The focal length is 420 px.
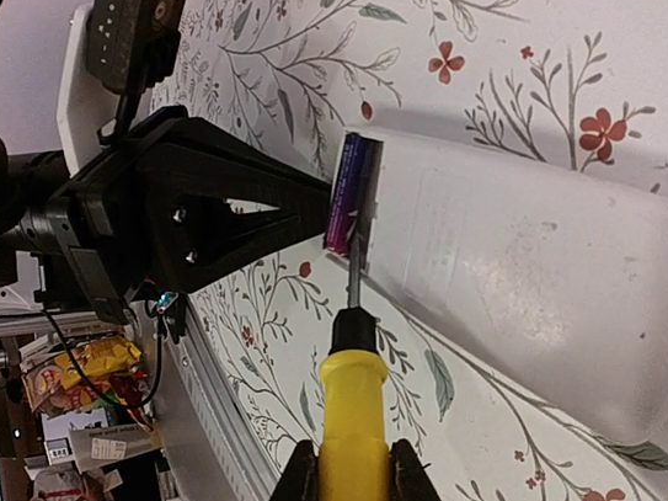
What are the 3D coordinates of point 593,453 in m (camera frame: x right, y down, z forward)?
(0.072, 0.057, 0.092)

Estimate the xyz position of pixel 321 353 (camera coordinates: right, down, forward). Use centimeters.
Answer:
(-0.6, 5.0, 20.1)

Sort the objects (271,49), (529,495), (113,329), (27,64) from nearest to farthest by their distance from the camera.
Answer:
(529,495), (271,49), (27,64), (113,329)

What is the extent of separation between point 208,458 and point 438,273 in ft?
1.337

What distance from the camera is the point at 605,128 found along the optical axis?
0.086 meters

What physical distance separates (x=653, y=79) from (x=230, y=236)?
0.549ft

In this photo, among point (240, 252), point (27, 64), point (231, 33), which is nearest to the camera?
point (240, 252)

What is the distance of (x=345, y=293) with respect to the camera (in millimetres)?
181

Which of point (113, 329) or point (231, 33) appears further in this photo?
point (113, 329)

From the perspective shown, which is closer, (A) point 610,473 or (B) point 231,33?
(A) point 610,473

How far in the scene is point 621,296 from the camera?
0.236ft

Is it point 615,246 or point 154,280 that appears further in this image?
point 154,280

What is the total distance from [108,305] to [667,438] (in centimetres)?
19.6

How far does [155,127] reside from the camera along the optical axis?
0.609ft

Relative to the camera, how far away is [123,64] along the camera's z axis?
125 mm

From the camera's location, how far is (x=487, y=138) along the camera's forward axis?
116 millimetres

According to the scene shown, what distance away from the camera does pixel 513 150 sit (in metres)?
0.109

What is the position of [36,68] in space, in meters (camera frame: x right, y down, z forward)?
(-0.402, -0.240, 0.430)

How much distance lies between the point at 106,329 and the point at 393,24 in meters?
0.798

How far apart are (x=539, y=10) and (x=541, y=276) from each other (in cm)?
7.4

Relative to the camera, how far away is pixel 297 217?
17.2 centimetres

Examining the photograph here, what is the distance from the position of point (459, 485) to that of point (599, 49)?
0.485 ft

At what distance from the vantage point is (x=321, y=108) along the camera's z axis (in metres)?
0.184
